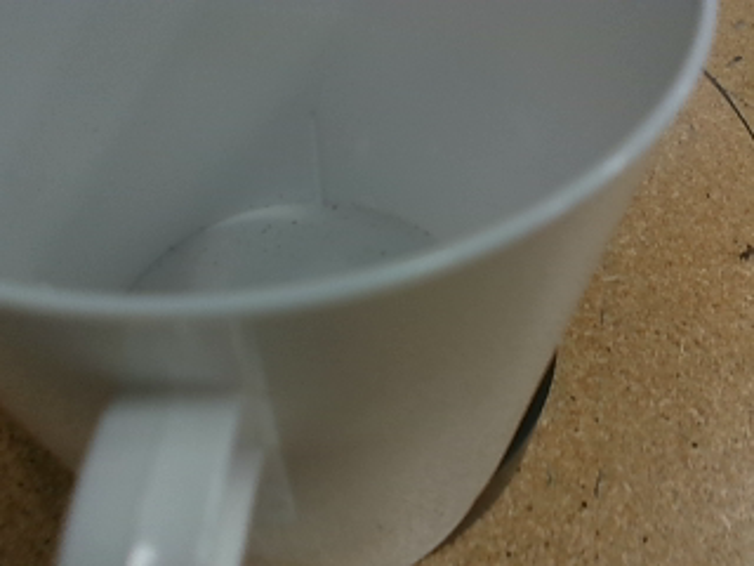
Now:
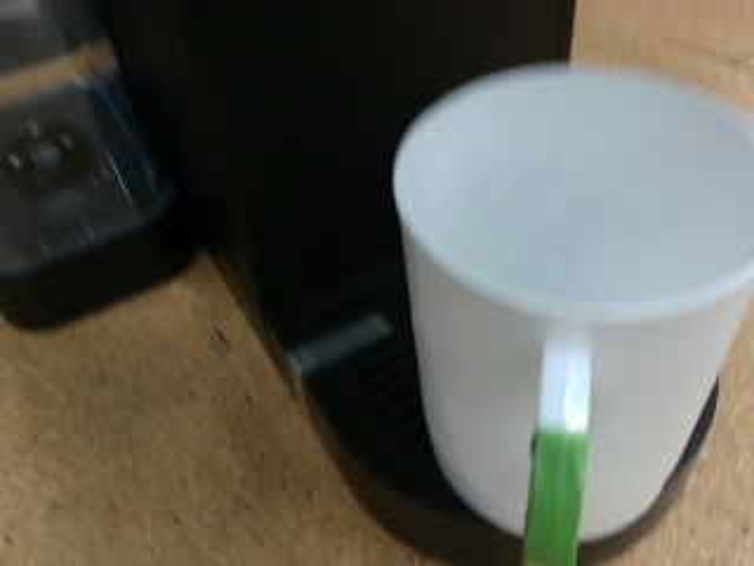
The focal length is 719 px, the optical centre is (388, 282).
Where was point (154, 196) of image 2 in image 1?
out of view
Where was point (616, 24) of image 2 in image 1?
out of view
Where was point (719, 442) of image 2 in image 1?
[560, 407]
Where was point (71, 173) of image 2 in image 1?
out of view
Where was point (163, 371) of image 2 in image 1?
out of view
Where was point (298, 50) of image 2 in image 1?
out of view
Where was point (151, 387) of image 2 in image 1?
out of view
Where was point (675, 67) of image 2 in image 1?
out of view
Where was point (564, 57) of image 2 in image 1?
out of view
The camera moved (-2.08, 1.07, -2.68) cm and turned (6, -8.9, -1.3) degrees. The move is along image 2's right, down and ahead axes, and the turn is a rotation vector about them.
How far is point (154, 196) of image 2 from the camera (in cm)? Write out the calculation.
In image 1: out of view, so can't triangulate
Estimated depth ≈ 27.3 cm
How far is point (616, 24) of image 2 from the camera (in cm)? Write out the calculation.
In image 1: out of view, so can't triangulate
Estimated depth ≈ 40.4 cm
